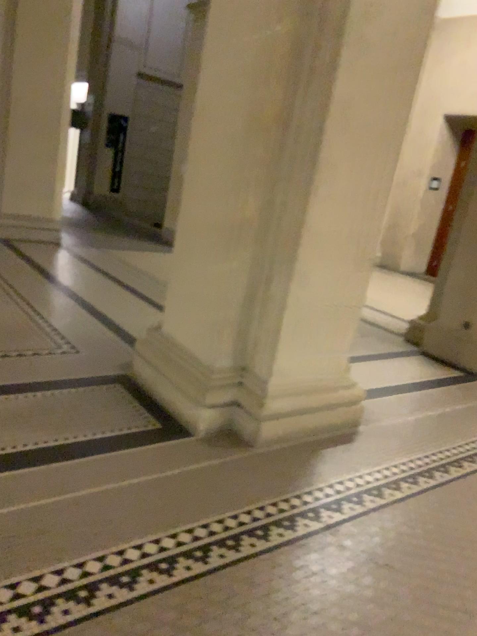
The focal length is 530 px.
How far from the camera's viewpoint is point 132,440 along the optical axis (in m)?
2.26

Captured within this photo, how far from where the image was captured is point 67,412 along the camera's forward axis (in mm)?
2377

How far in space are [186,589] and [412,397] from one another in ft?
7.47

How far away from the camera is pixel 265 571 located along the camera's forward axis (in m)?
1.63

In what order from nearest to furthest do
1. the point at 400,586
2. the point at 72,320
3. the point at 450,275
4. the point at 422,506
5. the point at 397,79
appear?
the point at 400,586
the point at 422,506
the point at 397,79
the point at 72,320
the point at 450,275

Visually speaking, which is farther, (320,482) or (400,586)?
(320,482)

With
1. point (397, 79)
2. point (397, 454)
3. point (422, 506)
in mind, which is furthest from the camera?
point (397, 454)

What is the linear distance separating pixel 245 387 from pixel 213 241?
27.2 inches

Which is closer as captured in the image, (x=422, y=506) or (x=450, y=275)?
(x=422, y=506)

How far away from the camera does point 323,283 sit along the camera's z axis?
2.48 meters

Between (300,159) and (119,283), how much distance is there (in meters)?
2.98

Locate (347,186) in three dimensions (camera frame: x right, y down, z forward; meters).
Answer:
(0.49, -0.56, 2.39)

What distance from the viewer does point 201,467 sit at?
215 cm

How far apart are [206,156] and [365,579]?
1825 mm

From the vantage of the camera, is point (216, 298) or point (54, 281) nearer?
point (216, 298)

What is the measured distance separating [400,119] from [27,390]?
6.98 ft

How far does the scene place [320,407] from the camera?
2615 millimetres

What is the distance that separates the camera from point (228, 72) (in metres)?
2.31

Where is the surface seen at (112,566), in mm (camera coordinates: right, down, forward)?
(-363, 738, 1541)

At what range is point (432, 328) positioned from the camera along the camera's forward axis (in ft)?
14.4

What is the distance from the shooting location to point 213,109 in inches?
94.2

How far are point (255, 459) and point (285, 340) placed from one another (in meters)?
0.55

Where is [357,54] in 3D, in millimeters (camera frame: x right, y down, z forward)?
(492, -1050, 2186)
